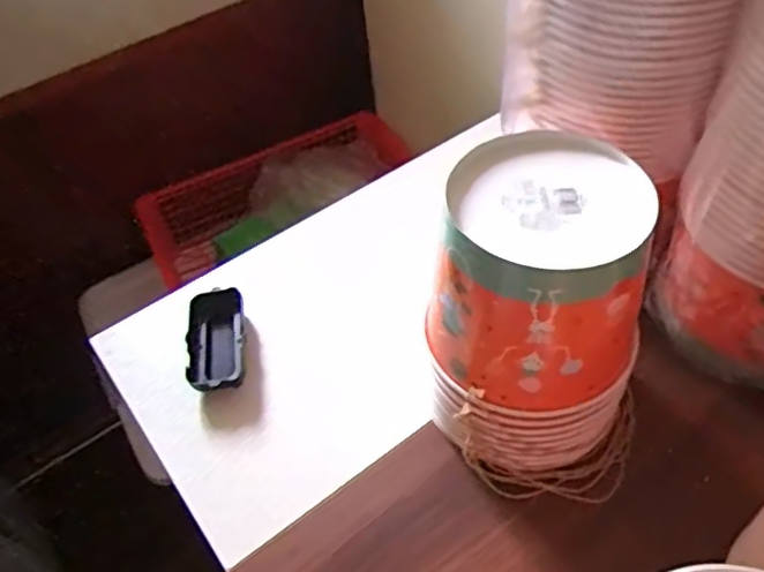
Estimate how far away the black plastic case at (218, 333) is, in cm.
60.1
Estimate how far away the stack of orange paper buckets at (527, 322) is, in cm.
48.6
